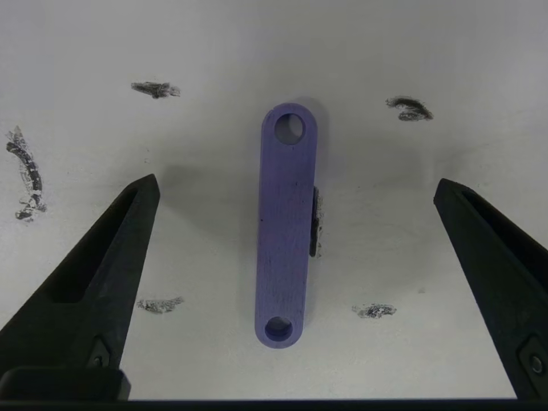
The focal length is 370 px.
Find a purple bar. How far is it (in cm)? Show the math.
Position in the image: (285, 228)
Opposite edges: (282, 347), (291, 102)
Size in the image = sqrt((291 - 282)**2 + (347 - 102)**2) = 245 px
Real size ~ 8.7 cm
Depth = focal length * real size / size in the image = 370 * 8.7 / 245 = 13.1 cm
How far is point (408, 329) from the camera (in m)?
0.14
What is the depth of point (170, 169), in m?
0.13
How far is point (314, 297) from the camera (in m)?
0.14
